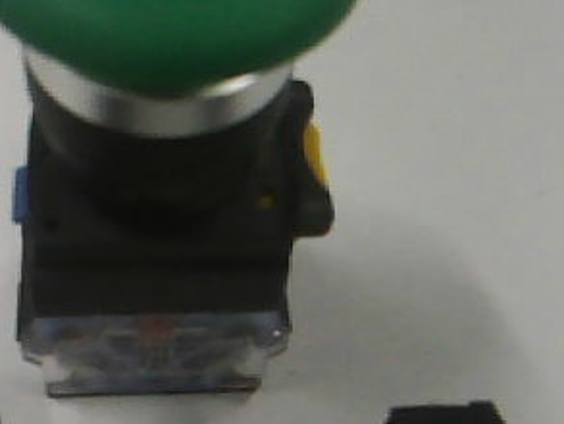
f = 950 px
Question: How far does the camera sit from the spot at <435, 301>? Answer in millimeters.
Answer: 158 mm

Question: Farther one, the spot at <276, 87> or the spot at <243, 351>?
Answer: The spot at <243, 351>

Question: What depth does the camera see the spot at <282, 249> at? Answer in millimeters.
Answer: 117 mm

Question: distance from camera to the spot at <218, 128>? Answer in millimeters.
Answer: 98 mm

